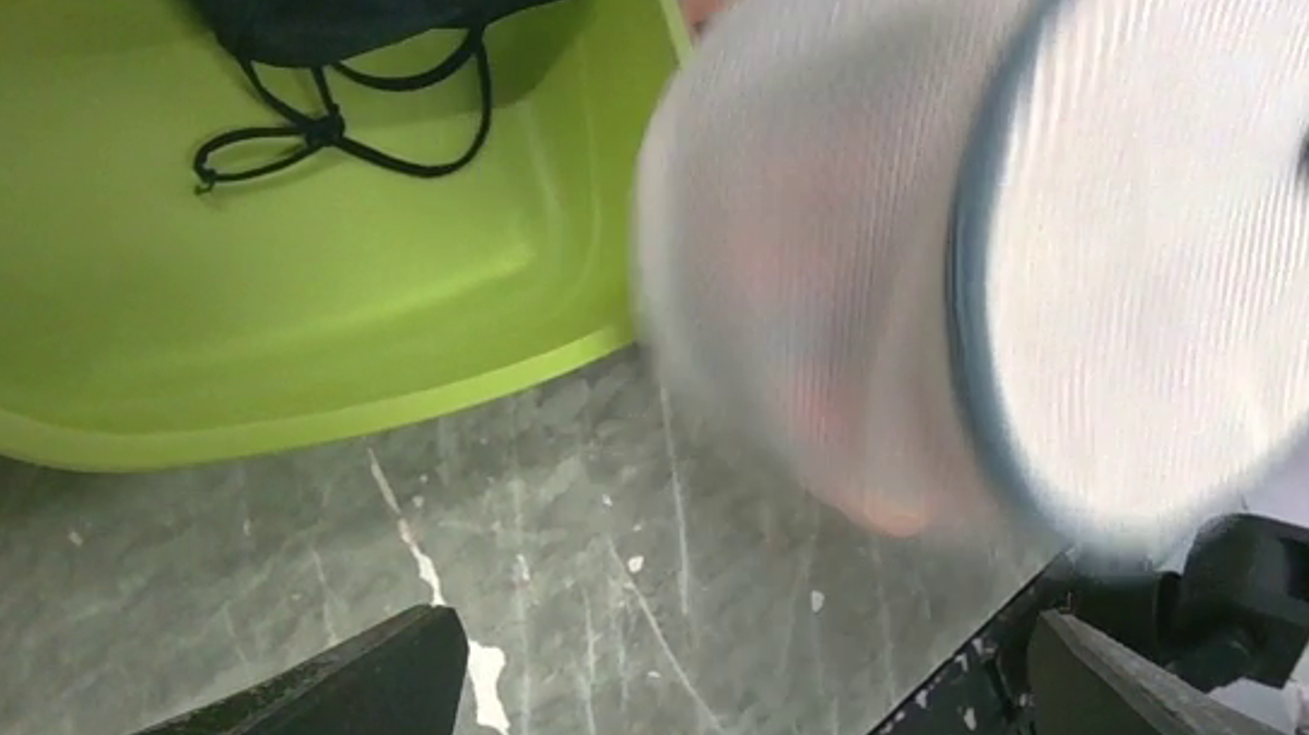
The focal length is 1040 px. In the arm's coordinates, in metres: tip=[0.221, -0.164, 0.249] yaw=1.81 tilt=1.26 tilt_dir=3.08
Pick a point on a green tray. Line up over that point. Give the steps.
Green tray: at (114, 324)
Where the gripper would land: (230, 693)
Offset right in the image ≈ -0.049 m
Offset up in the image ≈ 0.108 m
Image right, in the arm's axes = (cos(yaw), sin(yaw)) = (cos(1.81), sin(1.81)) = (-0.237, 0.972)
Image up, in the arm's axes = (-sin(yaw), cos(yaw)) = (-0.972, -0.237)
Move = offset right × image right + offset up × image up = -0.049 × (-0.237, 0.972) + 0.108 × (-0.972, -0.237) = (-0.093, -0.073) m
Goal = tip + move = (0.221, -0.164) + (-0.093, -0.073) = (0.128, -0.237) m
Length of the move = √((-0.093)² + (-0.073)²) = 0.118 m
Lined up to begin with (within 0.02 m)? 0.118 ≥ 0.02, so no
